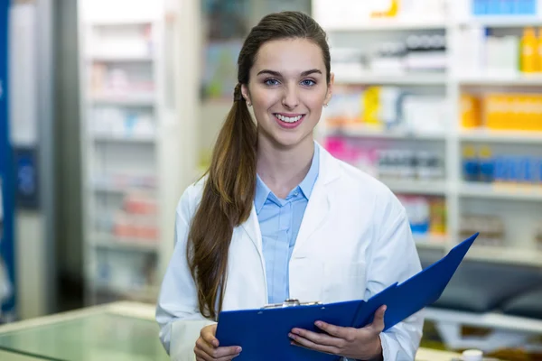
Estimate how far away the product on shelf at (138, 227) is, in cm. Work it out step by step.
Endpoints: (113, 223), (158, 228)
True size ≈ 38.2 cm
Size in the image = √((158 − 113)² + (228 − 223)²) = 45 px
Focal length ≈ 810 px
Distance = focal length × true size ÷ size in the image = 810 × 38.2 ÷ 45 = 687.6 cm
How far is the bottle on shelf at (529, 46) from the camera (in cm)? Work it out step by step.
Endpoints: (531, 26), (529, 72)
True size ≈ 30.1 cm
Size in the image = √((531 − 529)² + (72 − 26)²) = 46 px
Distance = focal length × true size ÷ size in the image = 810 × 30.1 ÷ 46 = 530.0 cm
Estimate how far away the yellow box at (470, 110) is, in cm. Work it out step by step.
Endpoints: (469, 93), (468, 128)
True size ≈ 24.1 cm
Size in the image = √((469 − 468)² + (128 − 93)²) = 35 px
Distance = focal length × true size ÷ size in the image = 810 × 24.1 ÷ 35 = 557.7 cm
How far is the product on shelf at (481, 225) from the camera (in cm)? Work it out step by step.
Endpoints: (459, 228), (505, 231)
True size ≈ 32.0 cm
Size in the image = √((505 − 459)² + (231 − 228)²) = 46 px
Distance = focal length × true size ÷ size in the image = 810 × 32.0 ÷ 46 = 563.5 cm
